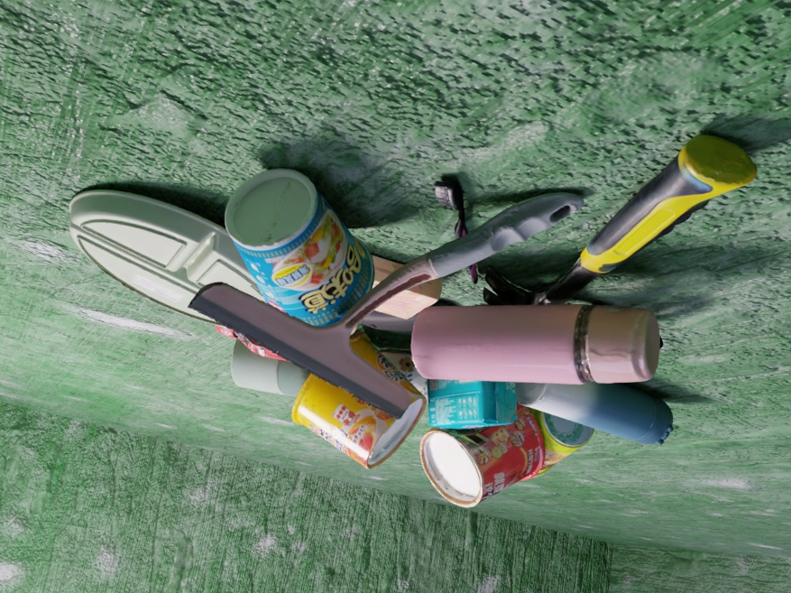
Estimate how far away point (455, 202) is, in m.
0.649
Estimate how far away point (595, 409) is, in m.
0.951
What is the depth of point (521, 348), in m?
0.662
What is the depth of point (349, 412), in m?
0.930
